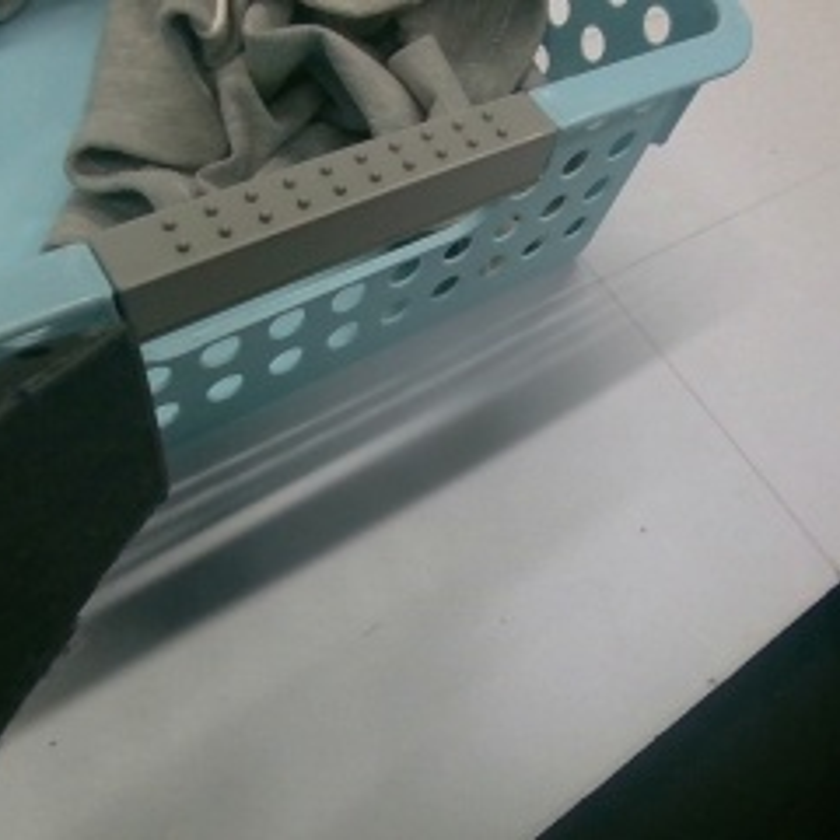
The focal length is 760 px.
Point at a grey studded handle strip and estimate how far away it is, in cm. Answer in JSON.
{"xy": [229, 246], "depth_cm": 10.7}
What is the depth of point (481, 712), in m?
0.165
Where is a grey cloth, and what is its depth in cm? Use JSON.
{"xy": [243, 85], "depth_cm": 19.0}
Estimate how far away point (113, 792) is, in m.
0.145
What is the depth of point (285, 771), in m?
0.152
